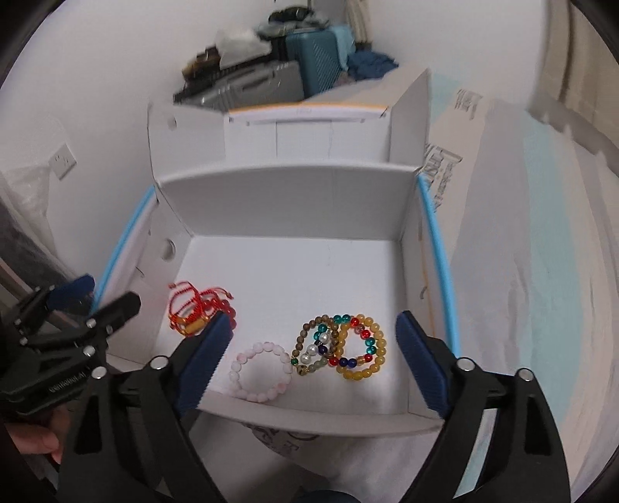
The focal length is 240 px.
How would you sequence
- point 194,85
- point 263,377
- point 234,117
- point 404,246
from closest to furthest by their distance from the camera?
1. point 263,377
2. point 404,246
3. point 234,117
4. point 194,85

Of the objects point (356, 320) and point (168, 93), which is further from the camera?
point (168, 93)

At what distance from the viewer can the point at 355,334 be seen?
0.830 feet

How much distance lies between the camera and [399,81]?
766mm

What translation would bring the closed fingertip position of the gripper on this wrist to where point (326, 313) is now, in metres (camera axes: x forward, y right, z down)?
(0.142, 0.011, 0.036)

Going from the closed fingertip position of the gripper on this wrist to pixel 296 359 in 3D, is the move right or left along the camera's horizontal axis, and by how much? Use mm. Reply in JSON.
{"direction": "left", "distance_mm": 22}

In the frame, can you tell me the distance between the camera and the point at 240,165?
0.821ft

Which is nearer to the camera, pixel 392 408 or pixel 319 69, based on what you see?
pixel 392 408

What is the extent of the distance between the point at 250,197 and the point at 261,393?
23.2cm

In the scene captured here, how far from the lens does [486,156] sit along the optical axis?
0.456 metres

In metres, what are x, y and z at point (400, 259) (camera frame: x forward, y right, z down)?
(0.303, 0.111, 0.010)

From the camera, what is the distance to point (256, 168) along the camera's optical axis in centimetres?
24.8

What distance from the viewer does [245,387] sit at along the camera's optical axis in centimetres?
22.8

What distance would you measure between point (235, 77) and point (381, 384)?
2.935 feet

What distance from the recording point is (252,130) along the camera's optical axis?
43.8cm

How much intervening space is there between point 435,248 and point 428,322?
6.2 centimetres

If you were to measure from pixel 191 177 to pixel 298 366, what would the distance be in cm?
25.7

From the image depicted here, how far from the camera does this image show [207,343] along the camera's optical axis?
3.27 inches

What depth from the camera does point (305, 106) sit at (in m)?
0.411

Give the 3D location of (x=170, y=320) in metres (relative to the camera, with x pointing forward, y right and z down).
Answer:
(0.280, -0.206, 0.097)

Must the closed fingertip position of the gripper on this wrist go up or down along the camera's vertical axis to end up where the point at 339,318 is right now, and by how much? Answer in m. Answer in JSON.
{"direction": "down", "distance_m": 0.036}

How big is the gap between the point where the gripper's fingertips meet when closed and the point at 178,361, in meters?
0.079

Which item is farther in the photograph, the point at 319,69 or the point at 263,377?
the point at 319,69

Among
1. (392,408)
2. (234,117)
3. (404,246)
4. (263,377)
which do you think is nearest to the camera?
(392,408)

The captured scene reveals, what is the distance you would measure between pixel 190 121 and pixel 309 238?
0.961 ft

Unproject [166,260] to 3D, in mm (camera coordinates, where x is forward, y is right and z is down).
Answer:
(300, -220, 13)

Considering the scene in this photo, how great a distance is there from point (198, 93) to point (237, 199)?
588 mm
